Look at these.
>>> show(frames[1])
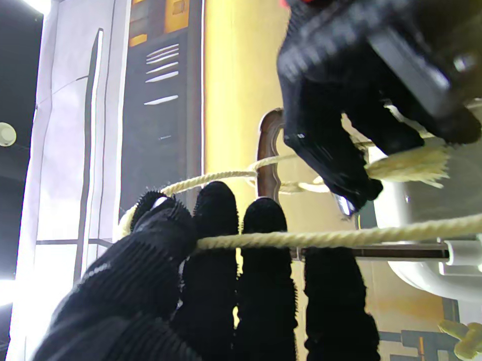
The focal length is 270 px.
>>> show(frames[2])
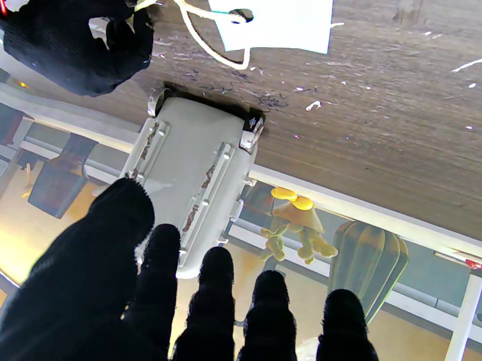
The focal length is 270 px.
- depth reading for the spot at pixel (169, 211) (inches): 15.5
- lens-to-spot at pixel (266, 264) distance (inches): 21.8
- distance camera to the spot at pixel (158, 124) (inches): 17.1
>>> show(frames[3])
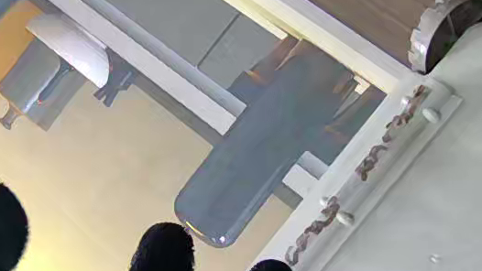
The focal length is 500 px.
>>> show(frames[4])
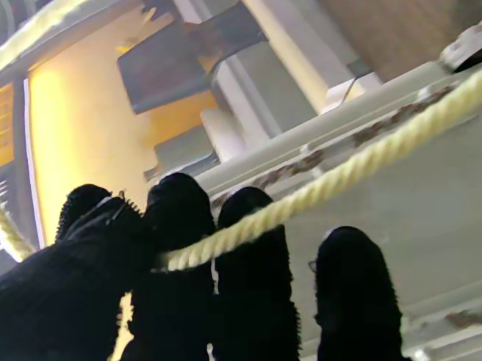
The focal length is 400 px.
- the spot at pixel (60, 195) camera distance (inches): 23.4
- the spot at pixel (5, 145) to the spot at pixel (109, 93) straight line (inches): 8.5
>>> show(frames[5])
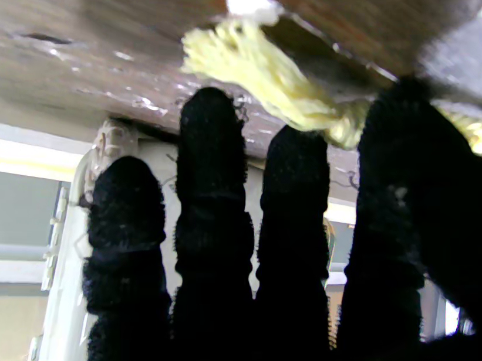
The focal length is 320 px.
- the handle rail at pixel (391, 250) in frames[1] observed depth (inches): 7.7
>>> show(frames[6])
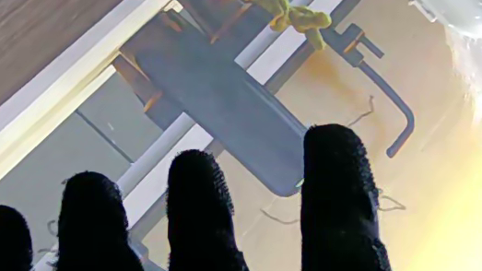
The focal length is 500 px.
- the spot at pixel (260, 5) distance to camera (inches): 23.8
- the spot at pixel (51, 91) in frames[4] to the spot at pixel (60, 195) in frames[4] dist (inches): 9.4
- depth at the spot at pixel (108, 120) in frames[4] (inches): 25.6
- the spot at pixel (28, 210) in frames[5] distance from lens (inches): 17.7
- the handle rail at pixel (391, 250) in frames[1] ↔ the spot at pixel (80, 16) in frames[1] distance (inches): 34.1
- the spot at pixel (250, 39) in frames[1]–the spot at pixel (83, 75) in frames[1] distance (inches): 16.4
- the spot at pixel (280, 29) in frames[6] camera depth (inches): 23.9
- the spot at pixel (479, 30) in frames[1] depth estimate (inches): 2.8
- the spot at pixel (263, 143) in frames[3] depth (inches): 21.7
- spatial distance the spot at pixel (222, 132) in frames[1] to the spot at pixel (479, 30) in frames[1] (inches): 17.8
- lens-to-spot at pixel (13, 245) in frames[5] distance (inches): 17.2
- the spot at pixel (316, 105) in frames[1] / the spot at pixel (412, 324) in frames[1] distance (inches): 14.5
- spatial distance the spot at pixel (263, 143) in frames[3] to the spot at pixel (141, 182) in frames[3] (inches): 6.0
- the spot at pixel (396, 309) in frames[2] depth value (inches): 20.2
